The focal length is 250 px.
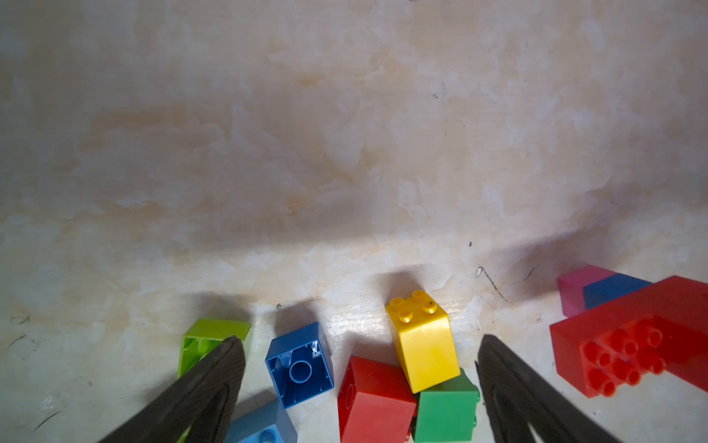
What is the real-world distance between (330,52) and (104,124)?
0.442ft

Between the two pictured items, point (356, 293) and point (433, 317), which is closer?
point (433, 317)

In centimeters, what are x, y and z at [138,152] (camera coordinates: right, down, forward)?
(-12.6, -3.2, 14.2)

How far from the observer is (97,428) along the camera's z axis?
151mm

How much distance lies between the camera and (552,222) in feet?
0.619

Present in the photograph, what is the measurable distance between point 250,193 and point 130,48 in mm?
97

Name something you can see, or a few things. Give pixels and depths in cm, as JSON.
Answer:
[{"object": "yellow brick", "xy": [422, 342], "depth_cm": 14.5}, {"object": "green brick", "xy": [446, 410], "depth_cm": 15.1}, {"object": "red brick", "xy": [374, 398], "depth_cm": 14.3}, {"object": "lime brick", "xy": [214, 331], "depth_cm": 14.1}, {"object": "dark blue brick", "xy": [299, 364], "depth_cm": 14.9}]

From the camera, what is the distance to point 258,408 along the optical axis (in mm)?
165

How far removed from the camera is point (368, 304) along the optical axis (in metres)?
0.171

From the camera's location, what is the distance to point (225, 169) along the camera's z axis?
0.150 meters

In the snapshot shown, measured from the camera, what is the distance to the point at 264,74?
149 millimetres

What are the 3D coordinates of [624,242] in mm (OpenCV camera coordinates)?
(218, 23, 201)

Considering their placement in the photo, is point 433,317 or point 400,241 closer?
point 433,317

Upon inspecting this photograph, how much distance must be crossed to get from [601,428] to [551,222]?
6.42 inches

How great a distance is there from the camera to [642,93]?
192 millimetres

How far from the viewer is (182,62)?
0.467 ft

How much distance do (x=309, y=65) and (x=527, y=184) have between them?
6.75 inches
